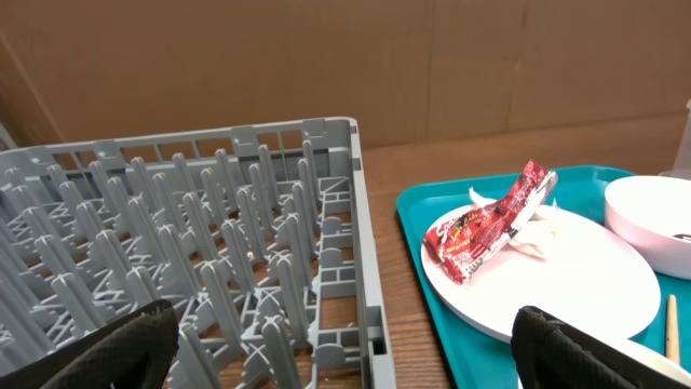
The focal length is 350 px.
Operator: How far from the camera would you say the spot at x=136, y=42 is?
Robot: 0.518 metres
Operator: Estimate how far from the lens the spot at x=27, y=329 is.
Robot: 0.266 metres
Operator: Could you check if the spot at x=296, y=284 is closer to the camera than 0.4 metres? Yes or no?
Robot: yes
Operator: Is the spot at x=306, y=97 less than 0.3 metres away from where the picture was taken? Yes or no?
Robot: no
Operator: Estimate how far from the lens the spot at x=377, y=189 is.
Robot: 0.494 metres
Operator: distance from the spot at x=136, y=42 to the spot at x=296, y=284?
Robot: 0.484 metres
